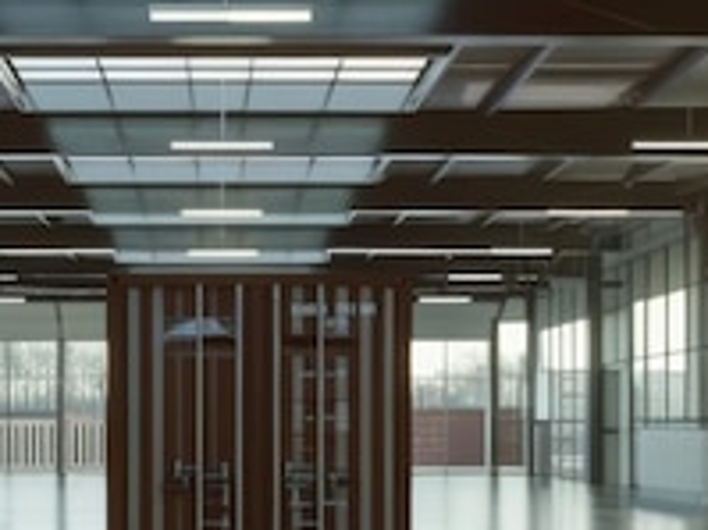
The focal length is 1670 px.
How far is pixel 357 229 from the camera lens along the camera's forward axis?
147ft

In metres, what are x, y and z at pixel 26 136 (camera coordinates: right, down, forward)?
(-5.60, -2.19, 28.41)

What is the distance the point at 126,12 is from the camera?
19468 millimetres

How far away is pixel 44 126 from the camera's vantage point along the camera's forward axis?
28.5m

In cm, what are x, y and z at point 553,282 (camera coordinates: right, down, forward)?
(665, 64, 5696)

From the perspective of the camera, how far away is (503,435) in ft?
214

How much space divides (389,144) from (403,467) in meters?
9.85

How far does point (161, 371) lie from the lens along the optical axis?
2018 centimetres

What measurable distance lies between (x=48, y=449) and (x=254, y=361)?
4428 cm

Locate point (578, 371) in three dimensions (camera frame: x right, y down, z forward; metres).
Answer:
(7.09, 3.43, 53.77)

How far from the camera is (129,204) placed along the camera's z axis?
1514 inches

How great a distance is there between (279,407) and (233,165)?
15.4 metres

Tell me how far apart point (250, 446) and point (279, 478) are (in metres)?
0.52

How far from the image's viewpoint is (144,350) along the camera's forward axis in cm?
2020

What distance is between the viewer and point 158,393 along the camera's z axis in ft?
66.0

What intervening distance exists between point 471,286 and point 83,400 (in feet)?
52.8

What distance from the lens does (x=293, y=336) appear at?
2032 cm
